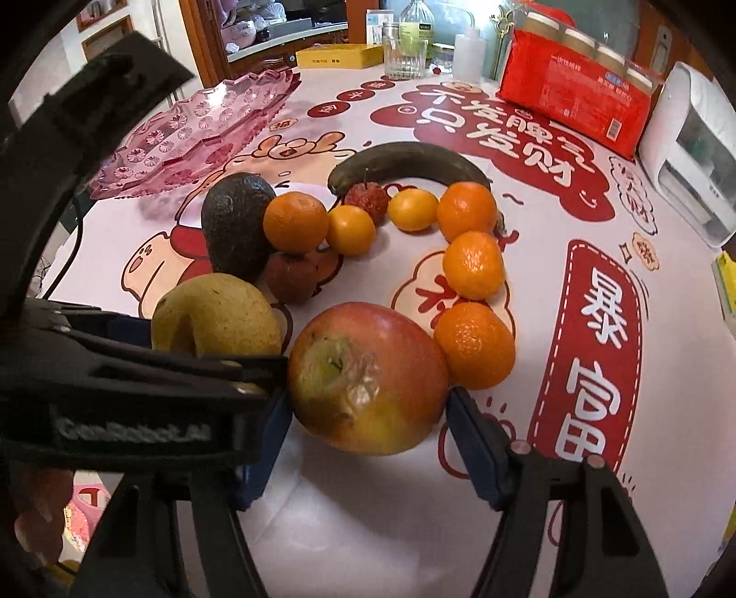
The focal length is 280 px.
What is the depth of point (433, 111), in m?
0.30
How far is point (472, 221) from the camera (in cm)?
16.1
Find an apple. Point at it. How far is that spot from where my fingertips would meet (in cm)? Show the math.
Where the fingertips would meet: pixel (371, 394), depth ≈ 12.9 cm
Apple: pixel (369, 378), depth ≈ 9.1 cm
Forward = object depth − fingertip depth = 9.1 − 12.9 = -3.8 cm
Right of the fingertips ≈ -0.1 cm
Down from the fingertips ≈ -1.6 cm
Straight-line distance = √(forward² + right² + down²) = √((-3.8)² + (-0.1)² + (-1.6)²) = 4.1 cm
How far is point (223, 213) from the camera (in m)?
0.15
